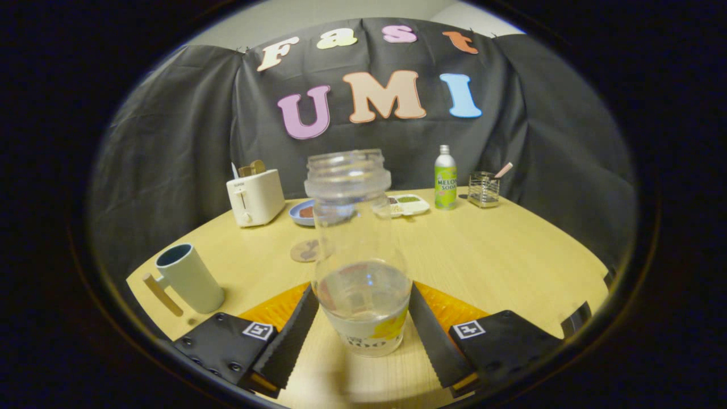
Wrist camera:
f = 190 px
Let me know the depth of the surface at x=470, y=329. Around 61 mm
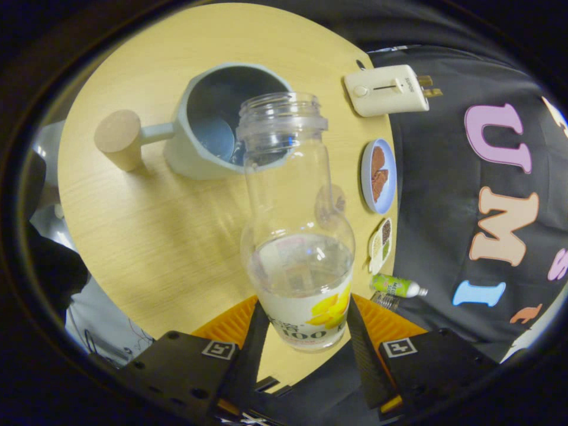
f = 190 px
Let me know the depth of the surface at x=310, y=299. Around 87 mm
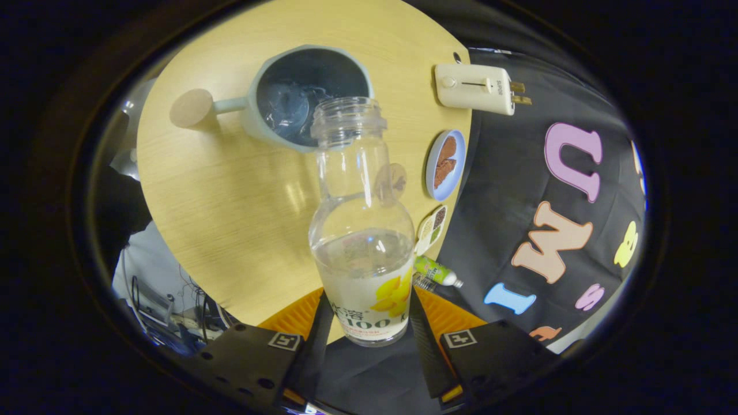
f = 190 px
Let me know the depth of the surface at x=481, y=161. Around 652 mm
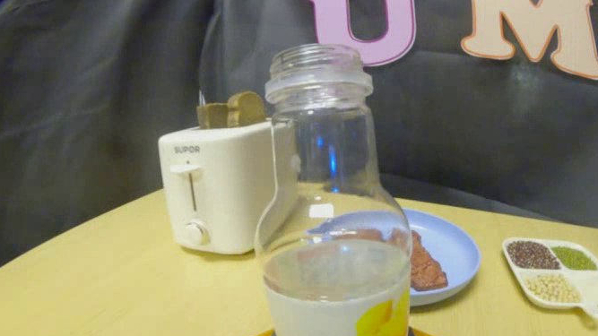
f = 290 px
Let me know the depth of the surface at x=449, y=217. Around 413 mm
